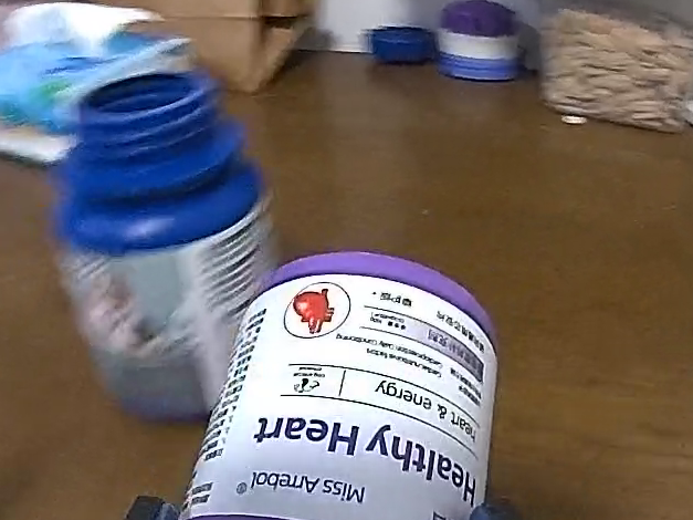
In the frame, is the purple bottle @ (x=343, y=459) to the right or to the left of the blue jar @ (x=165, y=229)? Right.
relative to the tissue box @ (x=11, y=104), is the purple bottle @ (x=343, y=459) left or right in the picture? Right.
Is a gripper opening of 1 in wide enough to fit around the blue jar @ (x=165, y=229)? No.
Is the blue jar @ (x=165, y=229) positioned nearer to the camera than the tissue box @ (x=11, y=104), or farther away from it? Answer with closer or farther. Closer.
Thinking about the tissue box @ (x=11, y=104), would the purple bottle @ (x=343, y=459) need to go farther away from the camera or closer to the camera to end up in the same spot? Farther.
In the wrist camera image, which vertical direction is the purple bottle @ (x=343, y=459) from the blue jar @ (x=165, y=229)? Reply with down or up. Down.
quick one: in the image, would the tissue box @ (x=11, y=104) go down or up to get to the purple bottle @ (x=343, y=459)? Down.
